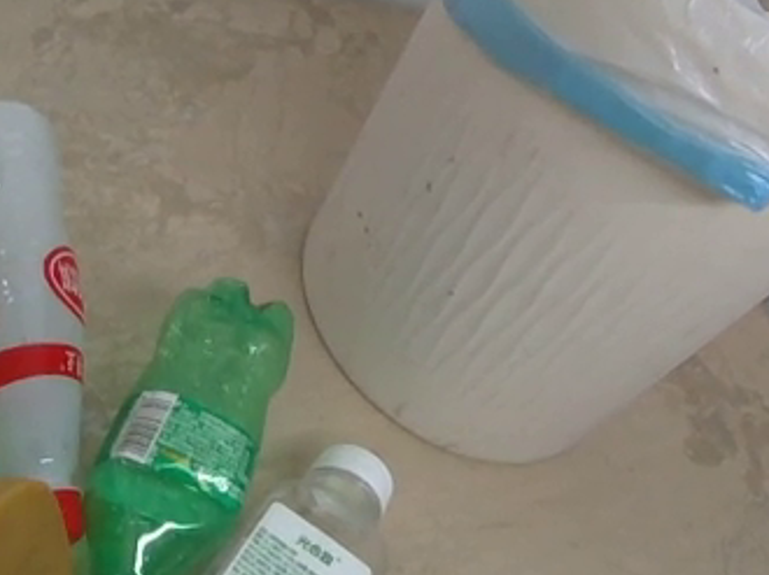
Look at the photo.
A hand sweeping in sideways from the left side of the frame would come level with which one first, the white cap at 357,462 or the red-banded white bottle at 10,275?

The red-banded white bottle

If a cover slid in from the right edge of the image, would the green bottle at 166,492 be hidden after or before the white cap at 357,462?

After

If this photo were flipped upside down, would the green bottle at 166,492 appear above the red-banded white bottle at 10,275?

Yes

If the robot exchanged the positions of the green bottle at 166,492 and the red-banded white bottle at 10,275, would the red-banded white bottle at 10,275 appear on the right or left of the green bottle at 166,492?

Right

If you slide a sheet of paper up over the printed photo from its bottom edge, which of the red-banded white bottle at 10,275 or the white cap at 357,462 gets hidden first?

The white cap

